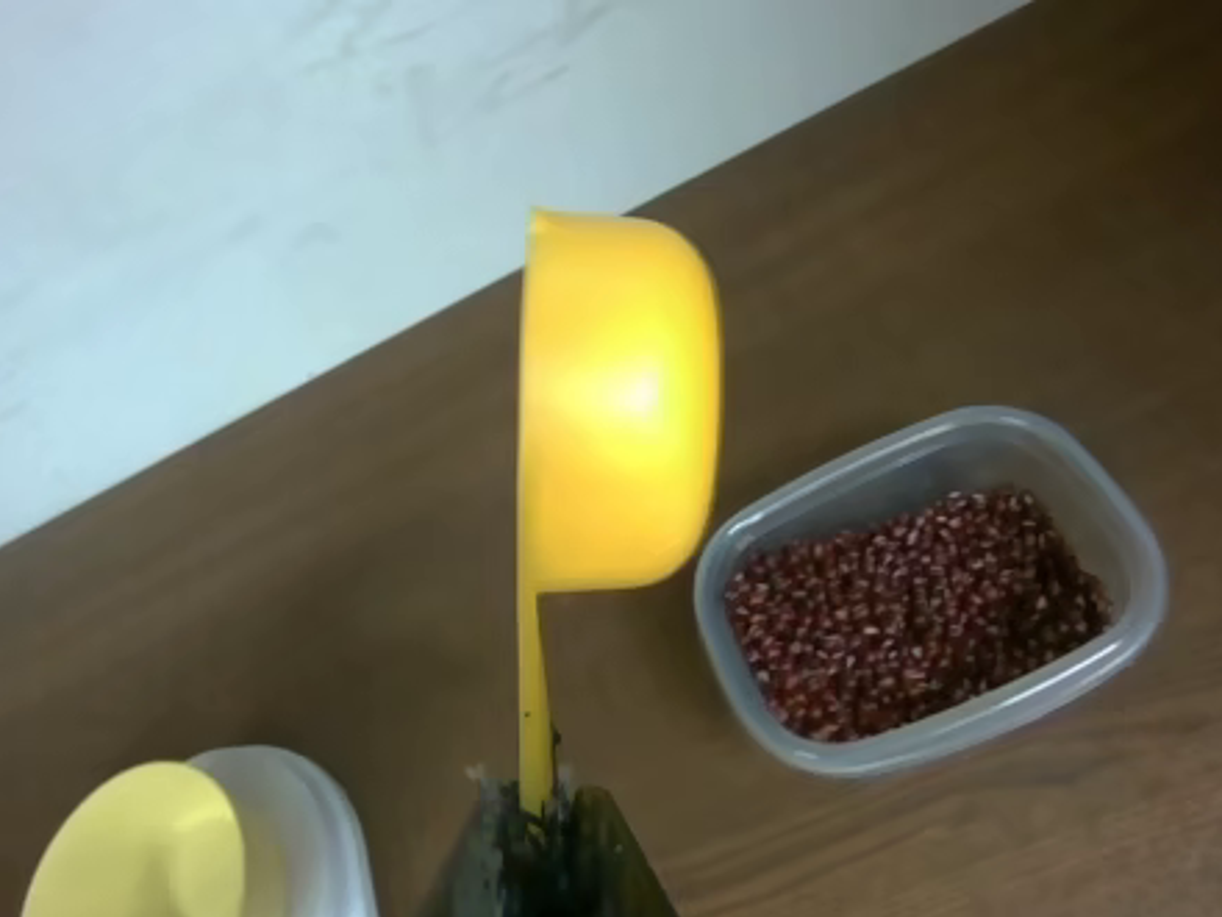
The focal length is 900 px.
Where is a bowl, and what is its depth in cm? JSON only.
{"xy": [987, 445], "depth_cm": 36.8}
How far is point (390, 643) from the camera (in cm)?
50.6
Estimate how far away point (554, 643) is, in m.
0.468
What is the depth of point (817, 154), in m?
0.571
